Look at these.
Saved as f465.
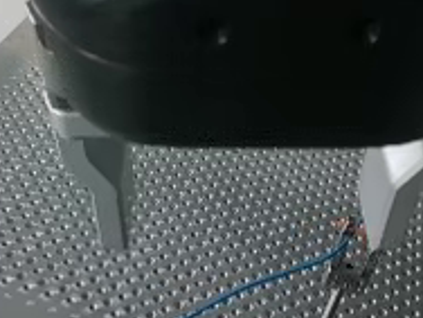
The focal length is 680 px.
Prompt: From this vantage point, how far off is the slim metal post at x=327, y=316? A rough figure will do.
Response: ~20 inches

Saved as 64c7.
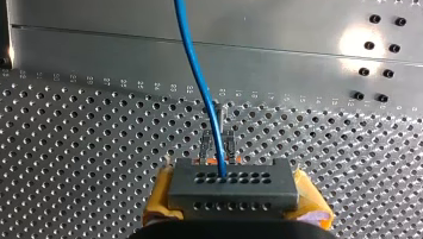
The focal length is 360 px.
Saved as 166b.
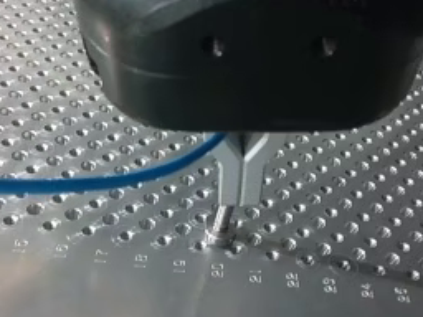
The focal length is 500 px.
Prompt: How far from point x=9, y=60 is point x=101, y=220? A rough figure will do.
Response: ~7 inches

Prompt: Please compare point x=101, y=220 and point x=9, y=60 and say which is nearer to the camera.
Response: Point x=101, y=220

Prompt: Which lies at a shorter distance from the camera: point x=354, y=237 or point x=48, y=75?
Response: Point x=354, y=237

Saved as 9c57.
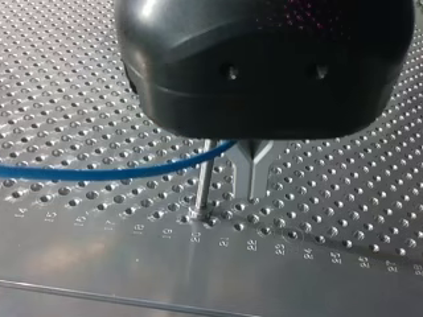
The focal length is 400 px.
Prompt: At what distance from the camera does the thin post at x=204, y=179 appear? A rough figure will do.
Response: ~11 inches

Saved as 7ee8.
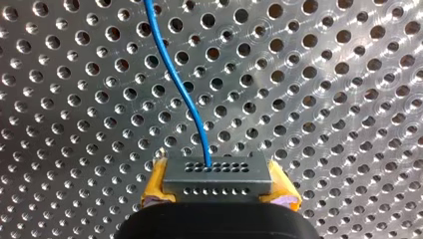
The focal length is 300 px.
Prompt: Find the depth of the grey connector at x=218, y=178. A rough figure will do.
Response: ~5 inches

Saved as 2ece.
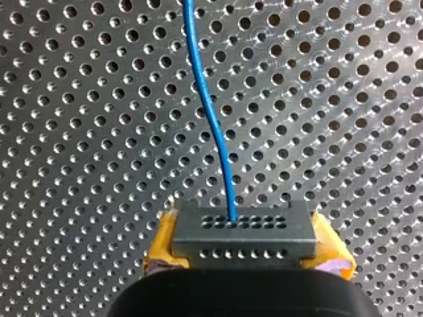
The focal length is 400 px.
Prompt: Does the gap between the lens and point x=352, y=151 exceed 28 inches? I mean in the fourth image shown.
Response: No

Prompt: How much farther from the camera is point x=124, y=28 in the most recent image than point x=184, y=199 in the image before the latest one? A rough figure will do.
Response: 7 inches

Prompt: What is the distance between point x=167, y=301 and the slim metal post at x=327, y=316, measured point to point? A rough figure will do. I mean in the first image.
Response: ~6 inches

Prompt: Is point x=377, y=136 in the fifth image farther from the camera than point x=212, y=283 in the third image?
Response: No

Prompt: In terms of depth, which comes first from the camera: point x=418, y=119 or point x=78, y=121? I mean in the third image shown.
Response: Point x=78, y=121

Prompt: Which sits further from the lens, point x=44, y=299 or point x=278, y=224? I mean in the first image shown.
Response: Point x=278, y=224

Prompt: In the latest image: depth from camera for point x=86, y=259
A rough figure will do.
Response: ~15 inches

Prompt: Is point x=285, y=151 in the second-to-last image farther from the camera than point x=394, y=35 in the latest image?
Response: No

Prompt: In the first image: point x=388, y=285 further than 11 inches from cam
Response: Yes

